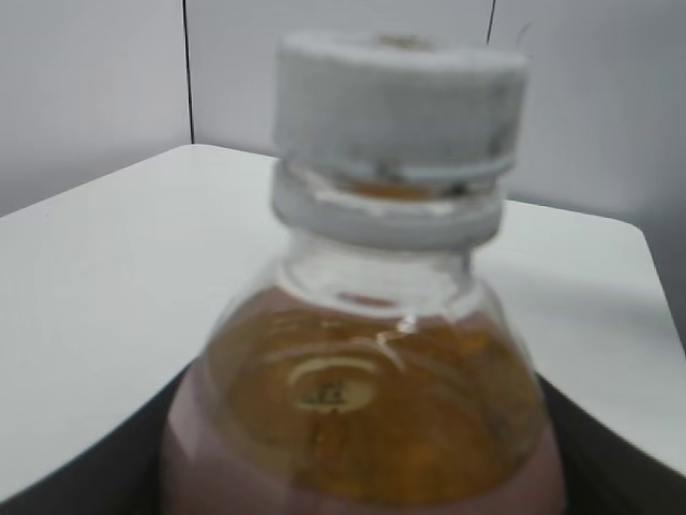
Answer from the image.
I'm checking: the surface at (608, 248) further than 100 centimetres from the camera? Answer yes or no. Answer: No
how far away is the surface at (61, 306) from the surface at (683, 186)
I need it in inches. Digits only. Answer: 24.2
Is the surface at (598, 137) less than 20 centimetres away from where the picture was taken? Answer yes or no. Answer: No
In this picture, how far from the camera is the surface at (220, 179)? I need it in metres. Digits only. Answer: 0.635
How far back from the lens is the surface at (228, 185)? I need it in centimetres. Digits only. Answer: 62.2
